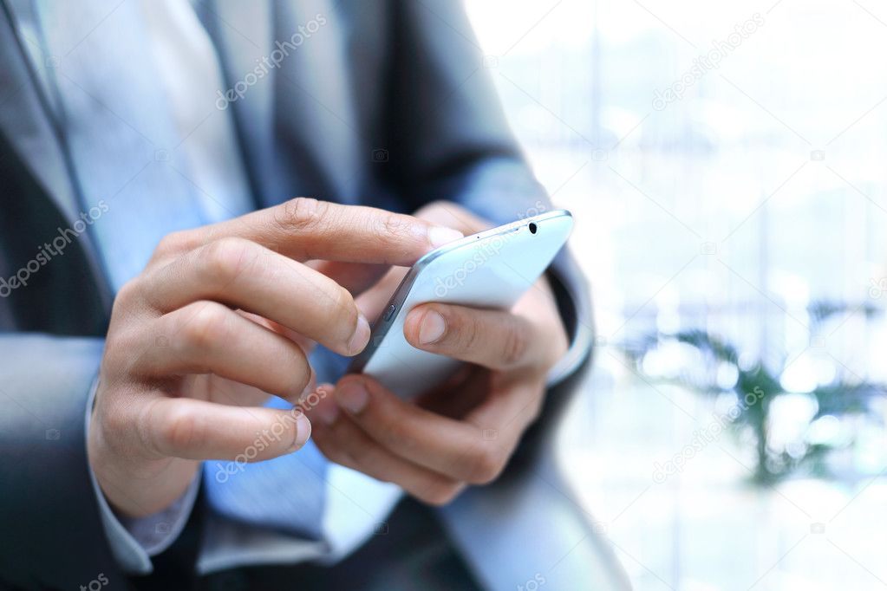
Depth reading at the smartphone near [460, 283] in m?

0.276m

